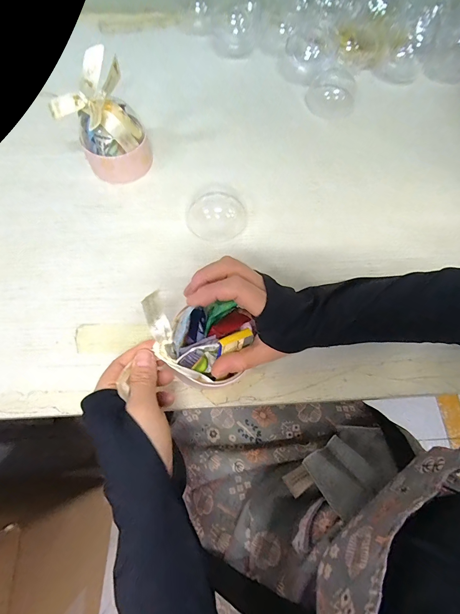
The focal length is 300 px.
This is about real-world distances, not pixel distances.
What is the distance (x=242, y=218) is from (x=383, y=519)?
33.8 cm

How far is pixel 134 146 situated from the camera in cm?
37.8

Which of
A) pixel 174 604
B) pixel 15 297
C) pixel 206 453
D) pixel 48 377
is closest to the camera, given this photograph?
pixel 174 604

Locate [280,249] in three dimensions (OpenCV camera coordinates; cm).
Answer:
(6.4, -7.2, 38.3)

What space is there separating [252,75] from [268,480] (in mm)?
621

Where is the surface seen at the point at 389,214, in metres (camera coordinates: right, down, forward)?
(0.214, -0.124, 0.407)

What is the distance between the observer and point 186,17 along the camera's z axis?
0.54 metres

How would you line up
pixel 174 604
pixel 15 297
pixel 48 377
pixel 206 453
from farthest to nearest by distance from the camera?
pixel 206 453, pixel 15 297, pixel 48 377, pixel 174 604

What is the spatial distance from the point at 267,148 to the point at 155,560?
0.49 meters

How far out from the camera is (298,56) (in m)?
0.49

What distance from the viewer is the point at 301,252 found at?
15.12 inches

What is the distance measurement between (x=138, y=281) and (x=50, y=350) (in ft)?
0.39

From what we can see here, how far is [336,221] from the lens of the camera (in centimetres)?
40.2

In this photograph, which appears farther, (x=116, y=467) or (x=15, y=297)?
(x=15, y=297)

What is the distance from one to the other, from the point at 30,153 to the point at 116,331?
301 millimetres

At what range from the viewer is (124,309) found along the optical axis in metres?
0.34

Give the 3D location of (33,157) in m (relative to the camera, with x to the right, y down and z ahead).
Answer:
(-0.275, -0.209, 0.423)

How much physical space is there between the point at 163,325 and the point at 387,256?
29.8 centimetres

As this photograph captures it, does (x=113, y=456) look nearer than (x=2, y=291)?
Yes

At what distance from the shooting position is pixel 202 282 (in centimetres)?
25.3

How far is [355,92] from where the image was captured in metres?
0.49

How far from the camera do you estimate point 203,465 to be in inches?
16.66

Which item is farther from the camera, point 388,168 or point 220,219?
point 388,168
